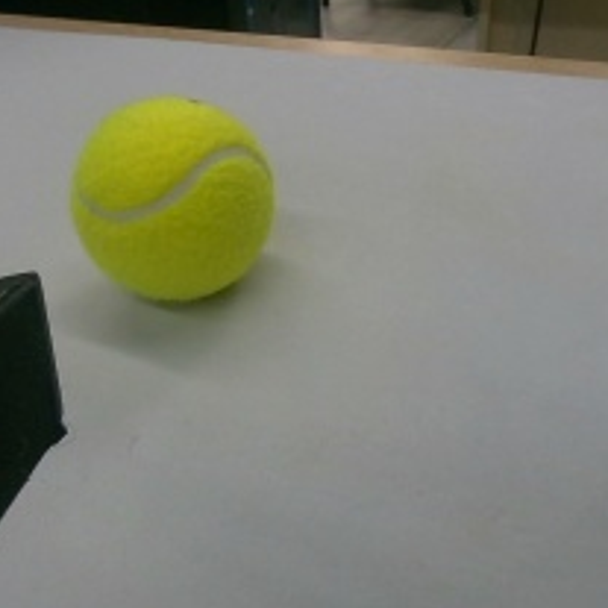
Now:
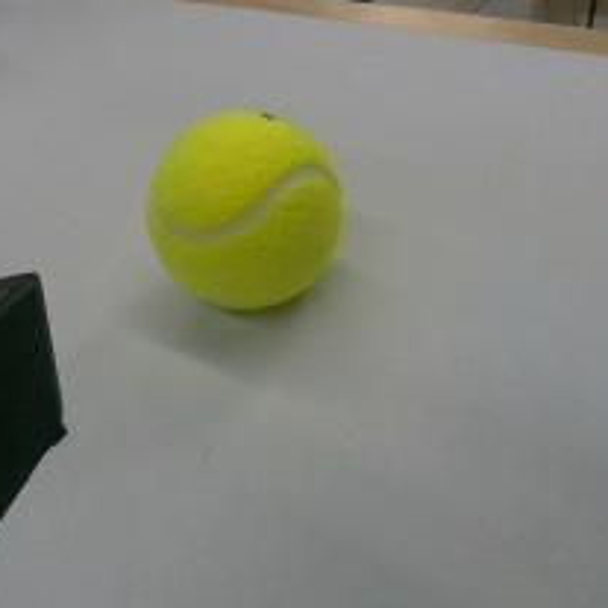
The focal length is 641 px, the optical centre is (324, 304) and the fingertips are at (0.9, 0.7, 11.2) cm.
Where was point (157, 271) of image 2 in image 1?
[87, 270]
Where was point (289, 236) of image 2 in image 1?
[216, 214]
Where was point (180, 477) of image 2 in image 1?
[103, 467]
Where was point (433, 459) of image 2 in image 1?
[378, 440]
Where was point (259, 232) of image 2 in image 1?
[184, 210]
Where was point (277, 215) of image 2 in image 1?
[203, 192]
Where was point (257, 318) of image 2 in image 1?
[189, 311]
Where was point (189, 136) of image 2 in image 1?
[112, 119]
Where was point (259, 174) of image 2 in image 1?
[184, 151]
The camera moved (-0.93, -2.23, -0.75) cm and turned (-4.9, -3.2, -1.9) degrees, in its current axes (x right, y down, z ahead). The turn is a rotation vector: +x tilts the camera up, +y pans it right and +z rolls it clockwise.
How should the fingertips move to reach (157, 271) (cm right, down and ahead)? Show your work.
Same point in image 1: (87, 270)
Lens distortion: small
Without the rotation = (87, 270) rotated by (4.9, 3.2, 1.9) degrees = (127, 209)
Parallax in y = 209 - 271 = -62 px
Pixels from centre = 209 - 304 = -95 px
Depth = (focal length * move down - pixels from centre * move ahead) / parallax = (641 * (-2.23) - (-95) * (-0.75)) / (-62) = (-1429.43 - 71.25) / (-62) = -1500.68 / (-62) = 24.2 cm
Right of the camera = (x - centre x) * depth / focal length = (157 - 324) * 24.2 / 641 = -6.3 cm
Down from the camera = (y - centre y) * depth / focal length = (271 - 304) * 24.2 / 641 = -1.2 cm
From the fingertips = (right, down, depth) - fingertips = (-6.3, -1.2, 24.2) - (0.9, 0.7, 11.2) = (-7.2, -1.9, 13.0) cm
Between the fingers? no
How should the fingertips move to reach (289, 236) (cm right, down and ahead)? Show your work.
Same point in image 1: (216, 214)
Lens distortion: small
Without the rotation = (216, 214) rotated by (4.9, 3.2, 1.9) degrees = (255, 155)
Parallax in y = 155 - 236 = -81 px
Pixels from centre = 155 - 304 = -149 px
Depth = (focal length * move down - pixels from centre * move ahead) / parallax = (641 * (-2.23) - (-149) * (-0.75)) / (-81) = (-1429.43 - 111.75) / (-81) = -1541.18 / (-81) = 19.0 cm
Right of the camera = (x - centre x) * depth / focal length = (289 - 324) * 19.0 / 641 = -1.0 cm
Down from the camera = (y - centre y) * depth / focal length = (236 - 304) * 19.0 / 641 = -2.0 cm
From the fingertips = (right, down, depth) - fingertips = (-1.0, -2.0, 19.0) - (0.9, 0.7, 11.2) = (-1.9, -2.7, 7.8) cm
Between the fingers? no
